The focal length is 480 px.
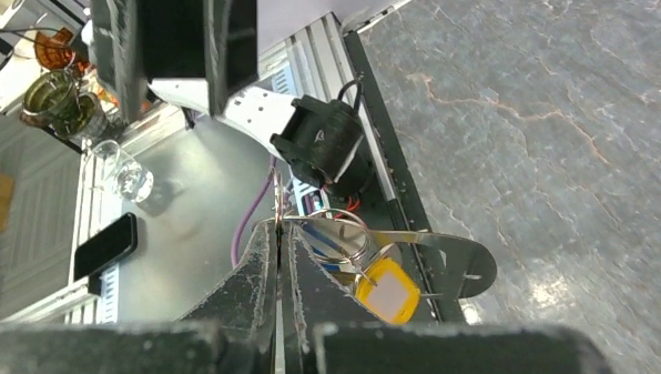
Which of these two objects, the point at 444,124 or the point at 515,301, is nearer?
the point at 515,301

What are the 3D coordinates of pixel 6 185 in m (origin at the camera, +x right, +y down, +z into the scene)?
(-1.927, -0.005, 2.658)

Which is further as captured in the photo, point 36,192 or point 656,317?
point 36,192

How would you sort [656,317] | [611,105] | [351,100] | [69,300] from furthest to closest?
[69,300]
[351,100]
[611,105]
[656,317]

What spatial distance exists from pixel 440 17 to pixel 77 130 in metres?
0.666

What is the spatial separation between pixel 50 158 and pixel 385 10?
99.03 inches

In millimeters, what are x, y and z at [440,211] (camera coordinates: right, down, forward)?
(122, 27, 549)

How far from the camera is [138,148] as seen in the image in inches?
34.29

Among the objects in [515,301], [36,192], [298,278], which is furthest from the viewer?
[36,192]

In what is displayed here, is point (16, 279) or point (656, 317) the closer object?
point (656, 317)

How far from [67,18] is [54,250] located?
1.885 meters

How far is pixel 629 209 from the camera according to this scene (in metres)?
0.466

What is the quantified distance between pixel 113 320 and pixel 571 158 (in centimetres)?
65.8

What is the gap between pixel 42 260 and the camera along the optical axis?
219.4cm

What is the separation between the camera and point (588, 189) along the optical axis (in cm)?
48.8

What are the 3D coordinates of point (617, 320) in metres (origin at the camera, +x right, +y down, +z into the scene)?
(0.245, 0.114, 0.435)

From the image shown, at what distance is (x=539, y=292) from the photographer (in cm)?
47.1

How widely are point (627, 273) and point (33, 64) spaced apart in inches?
45.77

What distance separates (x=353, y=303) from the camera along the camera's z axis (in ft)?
0.286

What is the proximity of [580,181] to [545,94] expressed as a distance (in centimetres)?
11.1

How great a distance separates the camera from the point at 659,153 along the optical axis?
0.474 meters

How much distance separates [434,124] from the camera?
1.963 feet

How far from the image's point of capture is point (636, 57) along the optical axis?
522 mm
